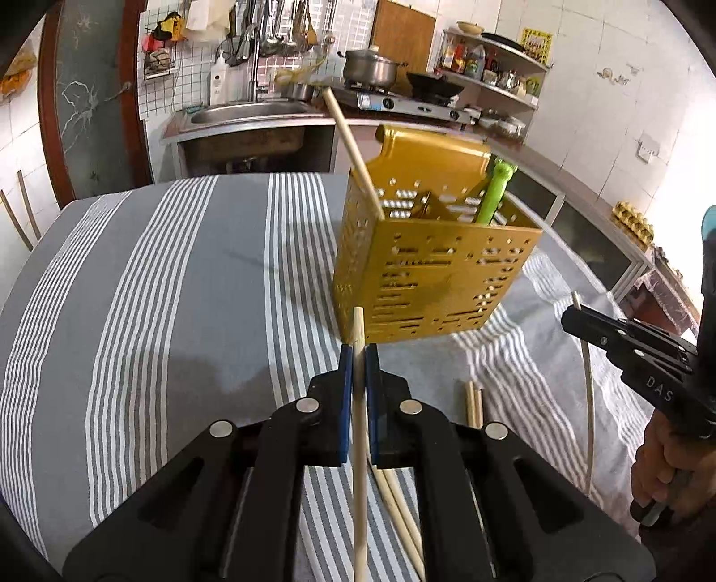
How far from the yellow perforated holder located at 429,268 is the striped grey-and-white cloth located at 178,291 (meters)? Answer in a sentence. The direct distance between the striped grey-and-white cloth located at 178,291 and the yellow perforated holder located at 429,268 works out to 0.24 meters.
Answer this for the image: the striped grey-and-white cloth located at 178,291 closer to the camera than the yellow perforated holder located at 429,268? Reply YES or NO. NO
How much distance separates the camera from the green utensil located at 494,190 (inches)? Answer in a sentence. The estimated depth of the green utensil located at 494,190 from the camera is 9 inches.
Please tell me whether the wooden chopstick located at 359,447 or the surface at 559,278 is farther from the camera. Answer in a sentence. Given the wooden chopstick located at 359,447 and the surface at 559,278, the farther one from the lens is the surface at 559,278.
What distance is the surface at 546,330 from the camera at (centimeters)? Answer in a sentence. The distance from the camera to the surface at 546,330 is 28 centimeters.
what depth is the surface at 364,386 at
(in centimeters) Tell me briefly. The surface at 364,386 is at a depth of 11 centimeters.
